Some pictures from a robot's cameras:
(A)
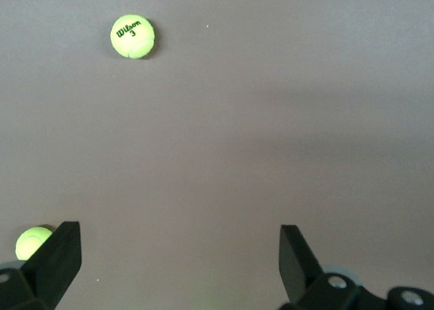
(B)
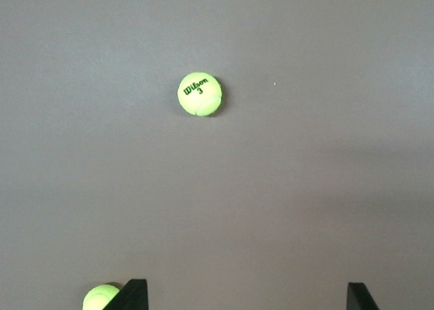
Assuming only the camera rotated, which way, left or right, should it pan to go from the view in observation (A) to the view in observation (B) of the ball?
Left.
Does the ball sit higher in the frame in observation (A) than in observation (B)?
Yes.
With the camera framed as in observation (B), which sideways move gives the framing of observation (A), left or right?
Right.
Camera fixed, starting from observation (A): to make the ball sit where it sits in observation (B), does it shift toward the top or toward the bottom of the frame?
Toward the bottom.
